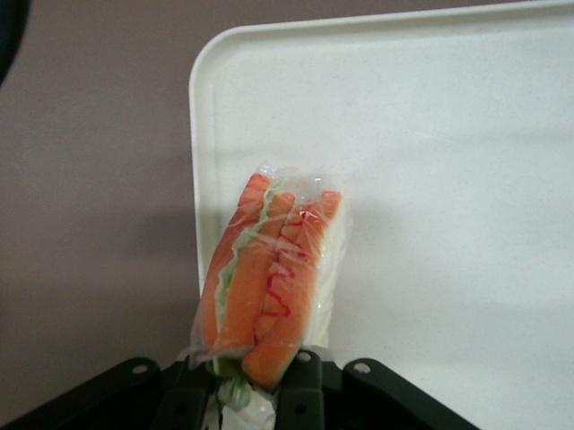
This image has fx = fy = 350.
* **farthest of the wrapped sandwich seen at (270, 287) and pixel (351, 279):** pixel (351, 279)
* **camera depth of pixel (267, 105) (cm):** 21.0
* **depth of pixel (498, 323) (cm):** 20.6
* **true distance the wrapped sandwich seen at (270, 287) to pixel (267, 105) (cm):** 12.6
* **distance from pixel (115, 228) to pixel (351, 279) (cm):** 16.4
* **pixel (115, 228) distance from lens (cm):** 24.1
* **pixel (92, 262) camera range (cm):** 24.8
* **pixel (97, 74) distance from viewpoint (cm):** 22.8
